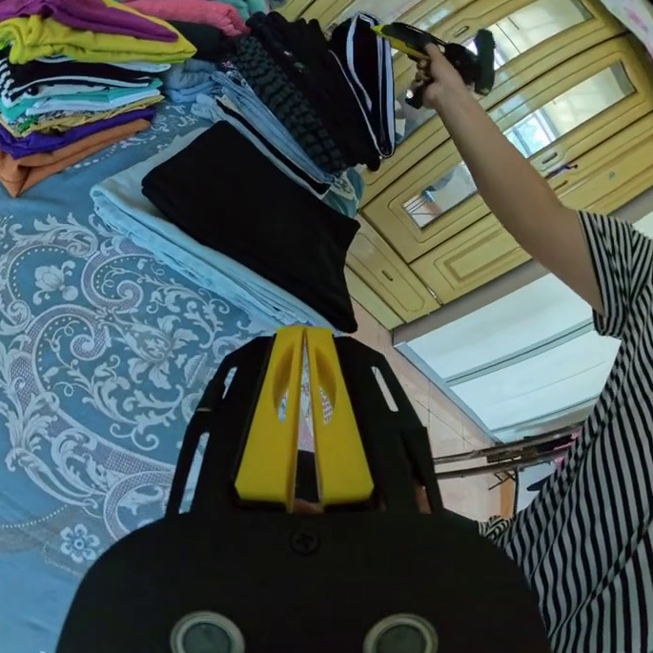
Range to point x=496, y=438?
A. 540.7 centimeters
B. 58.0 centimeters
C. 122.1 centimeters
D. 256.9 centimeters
A
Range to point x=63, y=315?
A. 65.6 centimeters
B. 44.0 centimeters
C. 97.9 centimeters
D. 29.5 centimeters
B
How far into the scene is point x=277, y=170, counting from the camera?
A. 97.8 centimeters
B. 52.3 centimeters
A
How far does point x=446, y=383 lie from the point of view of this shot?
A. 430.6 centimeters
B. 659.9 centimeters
A
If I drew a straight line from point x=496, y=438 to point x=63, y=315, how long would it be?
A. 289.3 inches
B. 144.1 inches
A
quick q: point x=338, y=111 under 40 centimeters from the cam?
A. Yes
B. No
B
